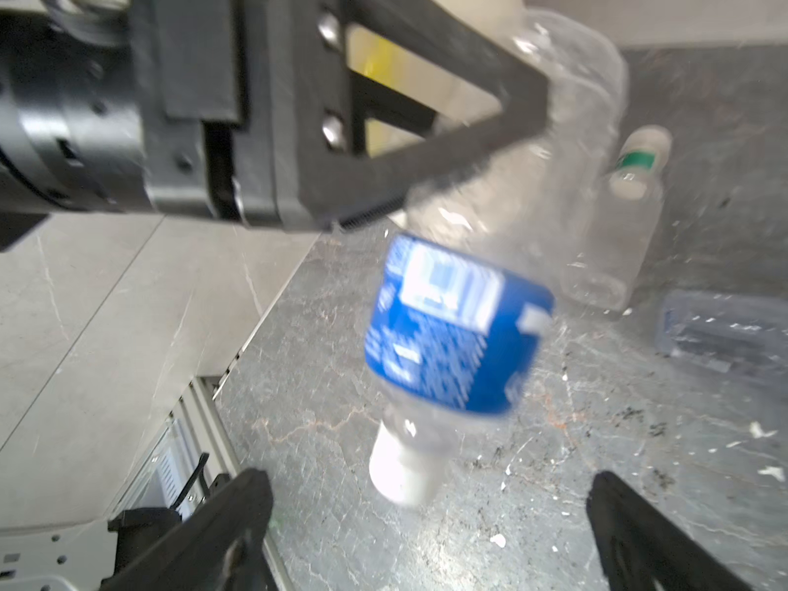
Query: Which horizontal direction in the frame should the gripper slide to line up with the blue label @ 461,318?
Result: right
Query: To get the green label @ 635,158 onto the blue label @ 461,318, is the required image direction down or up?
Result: down
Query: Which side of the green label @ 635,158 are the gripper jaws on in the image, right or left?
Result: left
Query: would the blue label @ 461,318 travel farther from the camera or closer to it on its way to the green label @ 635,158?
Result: farther
